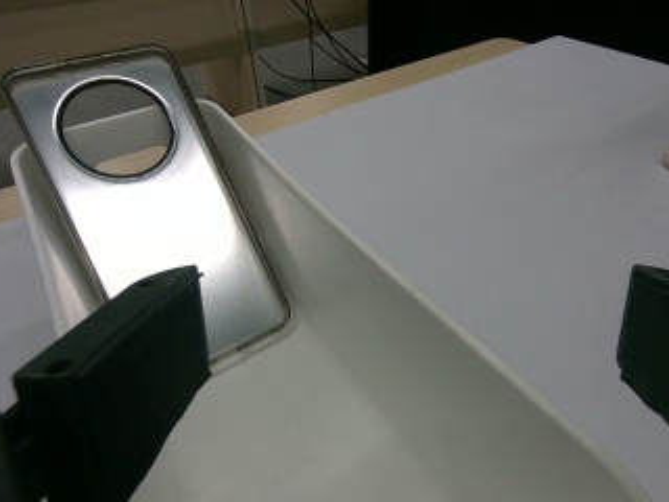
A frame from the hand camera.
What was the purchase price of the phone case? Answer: The price of the phone case cannot be determined from the photo.
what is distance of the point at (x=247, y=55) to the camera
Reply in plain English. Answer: From the lens, the point at (x=247, y=55) is about 1672 millimeters away.
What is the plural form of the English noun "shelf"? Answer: The plural form of "shelf" is "shelves".
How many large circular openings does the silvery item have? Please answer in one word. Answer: One
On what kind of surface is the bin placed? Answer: The bin is placed on a table with a white top or covering.
